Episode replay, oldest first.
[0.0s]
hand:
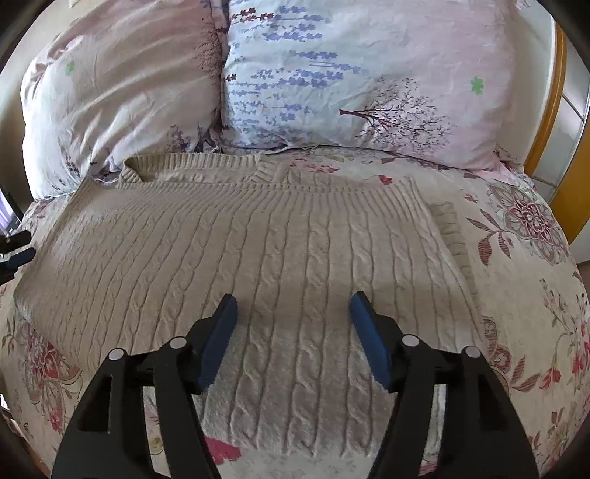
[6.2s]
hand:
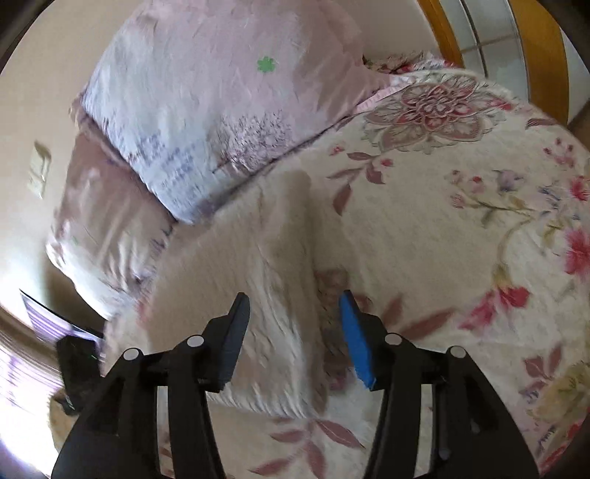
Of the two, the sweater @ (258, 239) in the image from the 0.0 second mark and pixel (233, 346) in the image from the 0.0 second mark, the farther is the sweater @ (258, 239) in the image from the 0.0 second mark.
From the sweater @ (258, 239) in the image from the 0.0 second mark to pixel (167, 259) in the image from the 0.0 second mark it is 65 mm.
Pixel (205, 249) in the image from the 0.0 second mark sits 144 mm from the camera.
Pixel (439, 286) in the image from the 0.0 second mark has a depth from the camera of 118 mm.
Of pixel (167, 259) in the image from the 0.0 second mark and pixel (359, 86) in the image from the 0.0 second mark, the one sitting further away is pixel (359, 86) in the image from the 0.0 second mark.
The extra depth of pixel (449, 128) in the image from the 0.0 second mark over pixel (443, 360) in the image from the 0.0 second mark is 135 mm.
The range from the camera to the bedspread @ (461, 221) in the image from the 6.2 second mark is 133 mm.
